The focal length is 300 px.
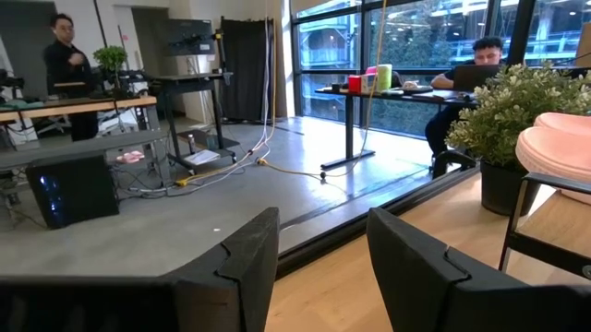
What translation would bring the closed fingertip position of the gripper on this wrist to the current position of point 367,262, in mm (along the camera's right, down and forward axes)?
(73, 95, 253)

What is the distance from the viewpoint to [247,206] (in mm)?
2380

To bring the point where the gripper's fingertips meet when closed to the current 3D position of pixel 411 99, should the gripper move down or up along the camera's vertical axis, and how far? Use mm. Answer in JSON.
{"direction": "up", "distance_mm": 472}

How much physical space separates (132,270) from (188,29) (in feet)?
7.322

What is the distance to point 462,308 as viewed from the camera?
5.5 centimetres

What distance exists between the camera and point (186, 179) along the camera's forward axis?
2902 mm

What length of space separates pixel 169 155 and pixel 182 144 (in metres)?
0.328

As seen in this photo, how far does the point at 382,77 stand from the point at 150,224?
2.057 m

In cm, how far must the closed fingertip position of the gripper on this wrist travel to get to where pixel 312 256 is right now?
28.1

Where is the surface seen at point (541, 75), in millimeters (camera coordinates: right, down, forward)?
(330, -127, 401)

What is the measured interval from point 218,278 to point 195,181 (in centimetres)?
302.6

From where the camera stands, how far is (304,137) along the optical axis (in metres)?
4.074

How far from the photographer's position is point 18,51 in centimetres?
322.3

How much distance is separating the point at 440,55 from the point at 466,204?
322.3 cm

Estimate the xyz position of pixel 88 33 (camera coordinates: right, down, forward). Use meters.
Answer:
(-2.587, -1.667, 3.638)

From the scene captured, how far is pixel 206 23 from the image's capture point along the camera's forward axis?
9.473ft

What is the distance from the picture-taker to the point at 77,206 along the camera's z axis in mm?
2275

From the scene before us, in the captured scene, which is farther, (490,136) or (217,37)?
(217,37)

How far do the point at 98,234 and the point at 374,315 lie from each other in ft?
7.744

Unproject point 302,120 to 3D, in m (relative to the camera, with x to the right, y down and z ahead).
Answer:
(0.069, -0.829, 5.109)

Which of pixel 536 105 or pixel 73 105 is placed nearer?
pixel 536 105

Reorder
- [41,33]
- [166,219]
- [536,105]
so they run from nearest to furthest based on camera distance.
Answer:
[536,105], [166,219], [41,33]

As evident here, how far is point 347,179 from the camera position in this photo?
274.1cm

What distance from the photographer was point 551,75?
0.399 meters

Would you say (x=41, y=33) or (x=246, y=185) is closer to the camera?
(x=246, y=185)

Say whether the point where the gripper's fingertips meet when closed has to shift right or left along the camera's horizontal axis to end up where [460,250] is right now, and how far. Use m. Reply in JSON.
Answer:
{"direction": "right", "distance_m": 0.195}

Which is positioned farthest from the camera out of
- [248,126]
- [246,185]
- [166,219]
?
[248,126]
